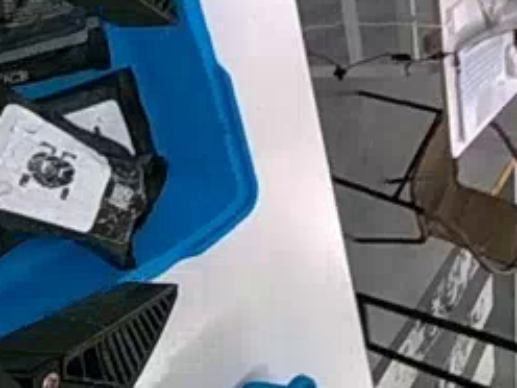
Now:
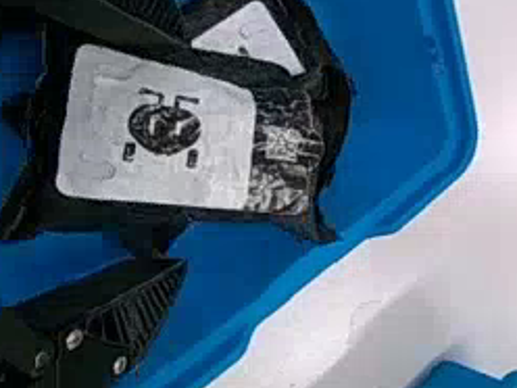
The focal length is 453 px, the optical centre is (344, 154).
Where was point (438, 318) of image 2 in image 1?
[243, 345]
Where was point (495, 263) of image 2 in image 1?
[288, 298]
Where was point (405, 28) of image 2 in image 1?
[207, 120]
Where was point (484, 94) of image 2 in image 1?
[273, 166]
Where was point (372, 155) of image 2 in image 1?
[184, 205]
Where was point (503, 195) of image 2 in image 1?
[292, 242]
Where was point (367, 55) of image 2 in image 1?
[182, 136]
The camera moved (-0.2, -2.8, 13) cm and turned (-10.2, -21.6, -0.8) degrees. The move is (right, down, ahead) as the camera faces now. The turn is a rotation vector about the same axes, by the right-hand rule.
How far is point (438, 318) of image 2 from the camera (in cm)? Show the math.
In image 1: (243, 345)
Lens distortion: small
Corrected for the turn = (243, 345) rotated by (10.2, 21.6, 0.8) degrees = (415, 253)
Disparity in y = 253 - 318 = -65 px
Pixels from centre = 253 - 154 = 99 px
Depth = (focal length · move down - pixels from centre · move ahead) / disparity = (453 · (-2.8) - 99 · 13) / (-65) = (-1268.4 - 1287) / (-65) = -2555.4 / (-65) = 39.3 cm
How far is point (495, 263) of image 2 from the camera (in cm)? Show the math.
In image 1: (288, 298)
Lens distortion: small
Corrected for the turn = (288, 298) rotated by (10.2, 21.6, 0.8) degrees = (459, 215)
Disparity in y = 215 - 263 = -48 px
Pixels from centre = 215 - 154 = 61 px
Depth = (focal length · move down - pixels from centre · move ahead) / disparity = (453 · (-2.8) - 61 · 13) / (-48) = (-1268.4 - 793) / (-48) = -2061.4 / (-48) = 42.9 cm
